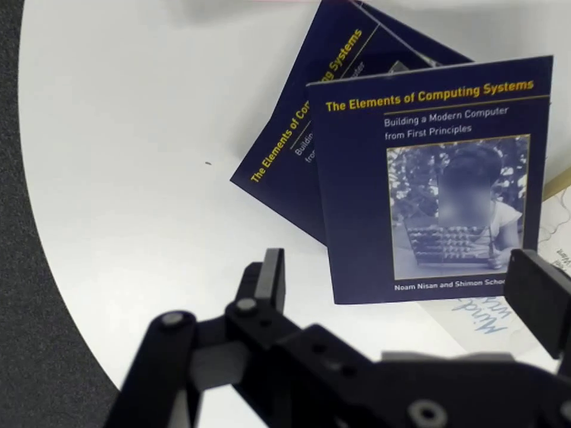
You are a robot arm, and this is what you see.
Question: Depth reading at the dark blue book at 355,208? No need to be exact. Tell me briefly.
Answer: The dark blue book at 355,208 sits about 39 cm away.

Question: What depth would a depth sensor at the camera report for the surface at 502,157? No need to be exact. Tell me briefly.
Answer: About 35 cm.

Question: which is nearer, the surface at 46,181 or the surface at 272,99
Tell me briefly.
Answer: The surface at 272,99, by the look of it.

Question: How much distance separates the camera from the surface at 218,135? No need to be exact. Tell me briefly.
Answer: The surface at 218,135 sits about 44 cm away.

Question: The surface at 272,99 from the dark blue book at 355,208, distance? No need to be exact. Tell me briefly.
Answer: I get 14 cm.

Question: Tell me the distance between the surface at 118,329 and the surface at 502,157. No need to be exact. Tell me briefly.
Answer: ~51 cm

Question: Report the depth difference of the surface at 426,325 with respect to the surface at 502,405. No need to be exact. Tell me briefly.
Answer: Looks like 41 cm.

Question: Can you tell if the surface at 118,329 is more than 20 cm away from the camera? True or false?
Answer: True.

